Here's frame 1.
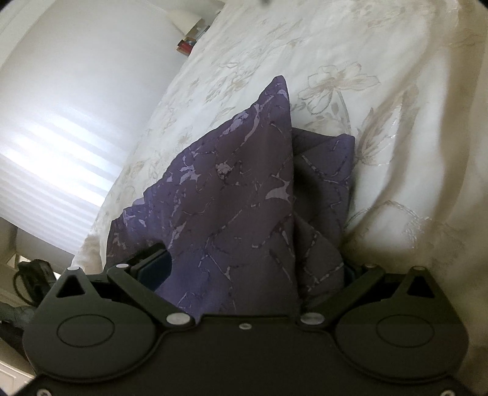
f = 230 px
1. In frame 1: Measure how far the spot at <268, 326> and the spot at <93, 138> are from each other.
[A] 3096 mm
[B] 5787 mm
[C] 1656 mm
C
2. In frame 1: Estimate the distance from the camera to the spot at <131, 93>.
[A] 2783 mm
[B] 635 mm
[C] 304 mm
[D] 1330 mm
D
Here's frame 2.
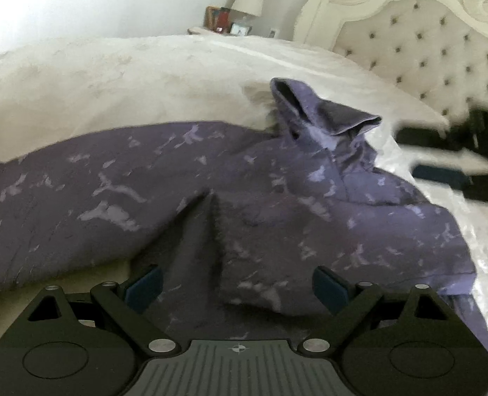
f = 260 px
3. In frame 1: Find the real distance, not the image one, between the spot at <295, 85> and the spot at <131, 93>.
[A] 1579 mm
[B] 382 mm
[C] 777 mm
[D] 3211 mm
A
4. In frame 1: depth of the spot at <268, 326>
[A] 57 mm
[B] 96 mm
A
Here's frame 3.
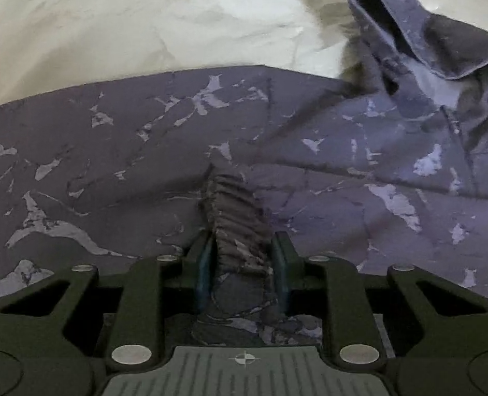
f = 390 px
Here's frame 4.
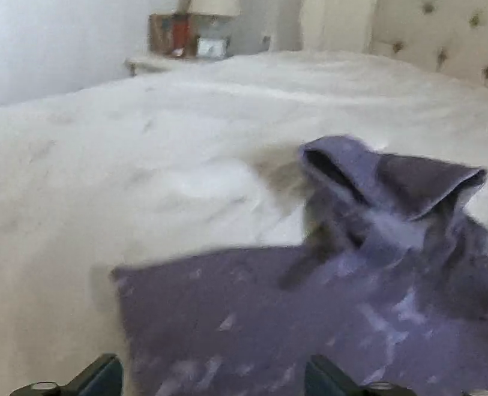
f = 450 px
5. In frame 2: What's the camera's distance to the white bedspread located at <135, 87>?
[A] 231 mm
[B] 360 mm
B
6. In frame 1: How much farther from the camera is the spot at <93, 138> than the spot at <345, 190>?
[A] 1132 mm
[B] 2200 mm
A
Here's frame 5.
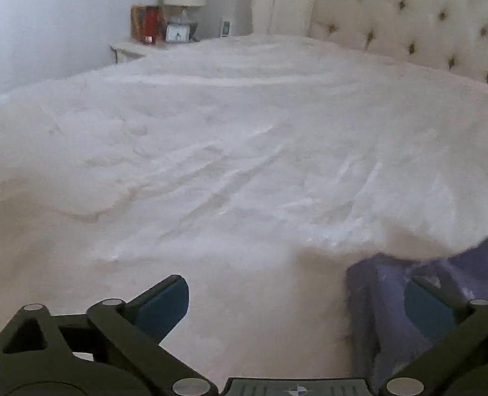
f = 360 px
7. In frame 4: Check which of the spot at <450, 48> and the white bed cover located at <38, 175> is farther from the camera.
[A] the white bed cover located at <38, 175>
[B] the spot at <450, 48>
B
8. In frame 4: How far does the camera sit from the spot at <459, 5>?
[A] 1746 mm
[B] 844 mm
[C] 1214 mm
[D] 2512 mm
C
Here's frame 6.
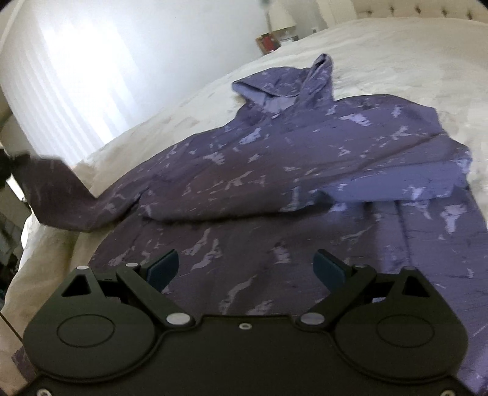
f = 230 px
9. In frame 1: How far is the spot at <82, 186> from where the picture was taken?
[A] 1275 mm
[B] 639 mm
A
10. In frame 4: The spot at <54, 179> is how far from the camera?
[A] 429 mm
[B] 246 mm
A
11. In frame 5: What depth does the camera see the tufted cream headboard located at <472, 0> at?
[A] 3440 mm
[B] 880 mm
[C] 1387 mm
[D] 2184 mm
B
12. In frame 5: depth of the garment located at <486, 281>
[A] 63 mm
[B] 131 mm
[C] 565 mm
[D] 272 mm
D
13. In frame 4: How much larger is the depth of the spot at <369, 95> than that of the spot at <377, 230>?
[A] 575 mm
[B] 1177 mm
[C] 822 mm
A
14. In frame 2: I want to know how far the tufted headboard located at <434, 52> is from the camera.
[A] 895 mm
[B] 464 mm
A
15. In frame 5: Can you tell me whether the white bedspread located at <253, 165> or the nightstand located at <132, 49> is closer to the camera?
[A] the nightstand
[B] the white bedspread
B
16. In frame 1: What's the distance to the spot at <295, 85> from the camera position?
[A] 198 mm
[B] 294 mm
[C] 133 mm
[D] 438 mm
A
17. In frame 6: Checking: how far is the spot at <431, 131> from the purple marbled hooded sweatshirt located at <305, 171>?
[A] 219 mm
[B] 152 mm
B
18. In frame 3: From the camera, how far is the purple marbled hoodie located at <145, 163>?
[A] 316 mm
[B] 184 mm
B
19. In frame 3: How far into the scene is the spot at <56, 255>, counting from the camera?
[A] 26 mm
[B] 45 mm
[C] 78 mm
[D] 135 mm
D
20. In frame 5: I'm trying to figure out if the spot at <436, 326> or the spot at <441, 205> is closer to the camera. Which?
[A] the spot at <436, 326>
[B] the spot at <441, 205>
A
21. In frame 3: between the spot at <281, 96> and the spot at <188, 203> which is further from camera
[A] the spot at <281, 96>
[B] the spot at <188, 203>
A
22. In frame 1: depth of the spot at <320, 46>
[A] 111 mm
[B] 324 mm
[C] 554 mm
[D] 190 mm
D
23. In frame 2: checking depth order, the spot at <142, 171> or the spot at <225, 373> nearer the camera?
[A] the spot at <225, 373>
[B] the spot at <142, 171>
A
